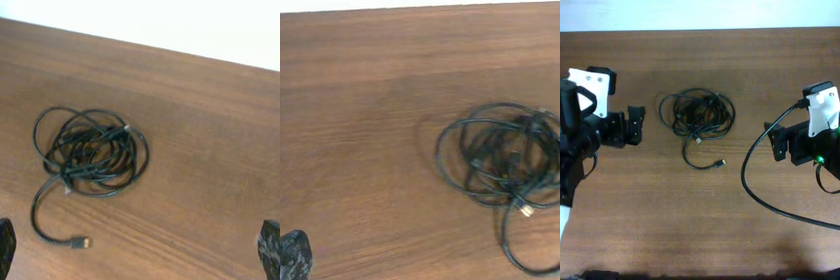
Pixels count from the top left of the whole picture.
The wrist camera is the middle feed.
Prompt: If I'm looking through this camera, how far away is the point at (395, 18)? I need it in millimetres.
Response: 540 millimetres.

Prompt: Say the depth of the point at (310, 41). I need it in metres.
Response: That's 0.516 metres.

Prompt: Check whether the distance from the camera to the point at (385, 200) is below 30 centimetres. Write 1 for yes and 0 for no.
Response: 0

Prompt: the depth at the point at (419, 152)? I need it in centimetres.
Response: Around 43.7 centimetres.

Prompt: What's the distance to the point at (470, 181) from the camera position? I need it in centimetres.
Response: Maybe 41.9 centimetres.

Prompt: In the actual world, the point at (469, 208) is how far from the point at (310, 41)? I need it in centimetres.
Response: I'd say 36.1 centimetres.

